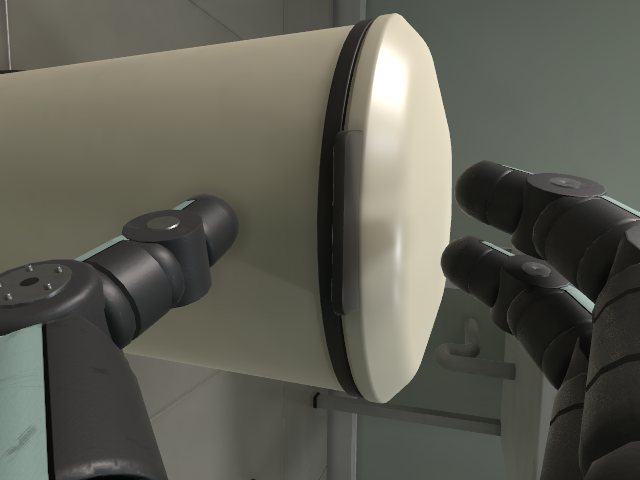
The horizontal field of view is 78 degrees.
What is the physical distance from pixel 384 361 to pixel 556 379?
9.6 cm

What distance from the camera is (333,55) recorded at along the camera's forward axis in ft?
0.635

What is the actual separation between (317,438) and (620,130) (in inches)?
48.09

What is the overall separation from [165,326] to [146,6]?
1.562ft

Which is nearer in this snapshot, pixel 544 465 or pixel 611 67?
pixel 544 465

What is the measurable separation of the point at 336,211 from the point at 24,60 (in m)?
0.402

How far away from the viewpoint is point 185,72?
22.2cm

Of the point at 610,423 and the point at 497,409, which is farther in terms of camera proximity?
the point at 497,409

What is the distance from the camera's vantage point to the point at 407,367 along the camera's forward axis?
0.712 feet

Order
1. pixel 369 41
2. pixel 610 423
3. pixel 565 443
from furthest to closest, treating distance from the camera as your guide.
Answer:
1. pixel 369 41
2. pixel 565 443
3. pixel 610 423

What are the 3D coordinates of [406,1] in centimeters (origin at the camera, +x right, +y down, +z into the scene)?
(25.3, -69.7, 115.8)

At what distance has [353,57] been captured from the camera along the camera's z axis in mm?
185

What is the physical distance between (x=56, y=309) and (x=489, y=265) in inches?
5.06

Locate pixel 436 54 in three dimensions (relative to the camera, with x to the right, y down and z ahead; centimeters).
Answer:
(33.6, -53.5, 114.4)

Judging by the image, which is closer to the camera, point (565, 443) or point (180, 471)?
point (565, 443)

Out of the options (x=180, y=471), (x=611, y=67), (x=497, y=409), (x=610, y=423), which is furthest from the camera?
(x=497, y=409)

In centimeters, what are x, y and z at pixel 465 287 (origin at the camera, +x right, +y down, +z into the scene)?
(5.4, 1.8, 14.8)

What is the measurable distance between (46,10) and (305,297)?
1.393 feet

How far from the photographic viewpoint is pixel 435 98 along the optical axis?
0.222m

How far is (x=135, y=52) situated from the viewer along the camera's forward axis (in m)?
0.502

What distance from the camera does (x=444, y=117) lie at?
0.243 metres

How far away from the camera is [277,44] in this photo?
0.720ft

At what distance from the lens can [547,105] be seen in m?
1.063
